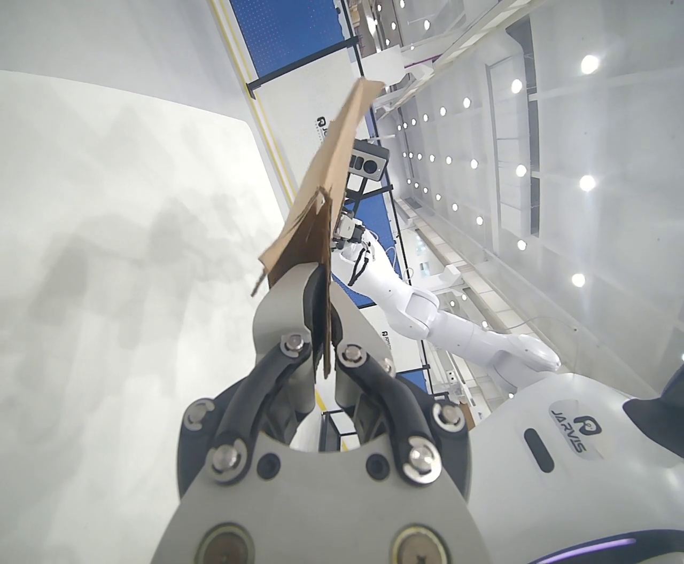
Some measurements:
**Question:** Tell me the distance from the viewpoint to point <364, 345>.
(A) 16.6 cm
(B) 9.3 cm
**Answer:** B

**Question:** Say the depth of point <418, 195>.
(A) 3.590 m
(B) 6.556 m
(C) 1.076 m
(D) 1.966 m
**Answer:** B

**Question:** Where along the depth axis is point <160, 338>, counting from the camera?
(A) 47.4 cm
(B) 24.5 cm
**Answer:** B

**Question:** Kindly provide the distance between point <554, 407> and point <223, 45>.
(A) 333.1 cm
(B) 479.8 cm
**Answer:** A

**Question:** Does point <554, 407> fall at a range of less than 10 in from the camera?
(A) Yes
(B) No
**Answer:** B

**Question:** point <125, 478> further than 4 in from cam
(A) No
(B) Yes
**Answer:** B

